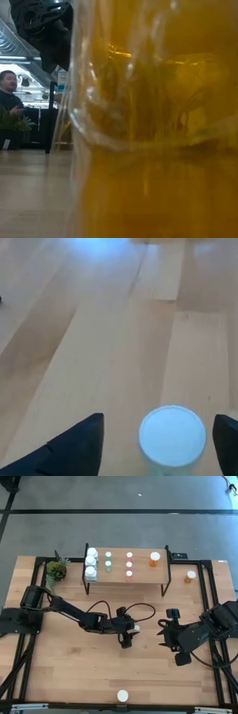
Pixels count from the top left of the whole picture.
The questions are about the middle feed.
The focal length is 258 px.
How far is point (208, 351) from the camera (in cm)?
20.4
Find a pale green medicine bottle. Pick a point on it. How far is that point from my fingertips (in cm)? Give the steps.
Where the fingertips would meet: pixel (160, 428), depth ≈ 11.0 cm
Pale green medicine bottle: pixel (173, 448), depth ≈ 9.7 cm
Forward = object depth - fingertip depth = 9.7 - 11.0 = -1.3 cm
Right of the fingertips ≈ 0.4 cm
Down from the fingertips ≈ 0.6 cm
Total distance = √(forward² + right² + down²) = √((-1.3)² + 0.4² + 0.6²) = 1.5 cm
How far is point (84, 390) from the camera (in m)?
0.190
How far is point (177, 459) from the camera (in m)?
0.095
